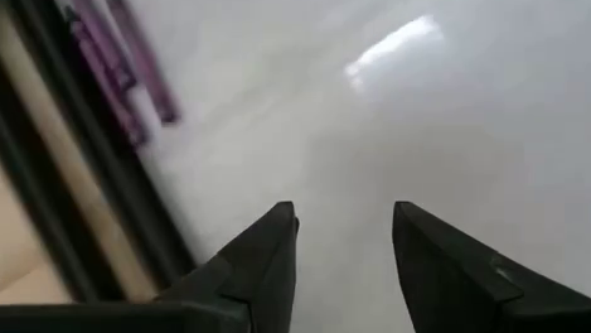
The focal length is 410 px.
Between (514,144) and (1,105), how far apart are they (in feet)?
0.892

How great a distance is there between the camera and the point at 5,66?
24.0 cm

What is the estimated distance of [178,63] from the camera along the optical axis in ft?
0.715

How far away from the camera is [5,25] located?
236 mm

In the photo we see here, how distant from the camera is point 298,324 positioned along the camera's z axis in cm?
21.8

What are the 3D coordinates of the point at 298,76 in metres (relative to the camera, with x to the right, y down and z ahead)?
(0.001, -0.045, 0.204)

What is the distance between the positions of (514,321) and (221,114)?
7.16 inches

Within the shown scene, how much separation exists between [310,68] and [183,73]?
0.069m

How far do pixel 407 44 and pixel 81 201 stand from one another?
0.201 meters

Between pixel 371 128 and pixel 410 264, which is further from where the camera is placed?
pixel 371 128

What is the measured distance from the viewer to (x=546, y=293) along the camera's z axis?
2.36 inches

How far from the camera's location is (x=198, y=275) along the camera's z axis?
68 millimetres

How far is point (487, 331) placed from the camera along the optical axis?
0.201ft

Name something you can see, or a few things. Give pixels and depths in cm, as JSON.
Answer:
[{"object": "frame rail", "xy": [88, 115], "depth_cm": 22.2}]

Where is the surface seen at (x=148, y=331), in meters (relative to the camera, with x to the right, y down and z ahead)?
(-0.013, 0.014, 0.036)

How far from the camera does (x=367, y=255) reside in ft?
0.675

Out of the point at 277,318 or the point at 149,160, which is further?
the point at 149,160

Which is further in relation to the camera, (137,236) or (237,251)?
(137,236)
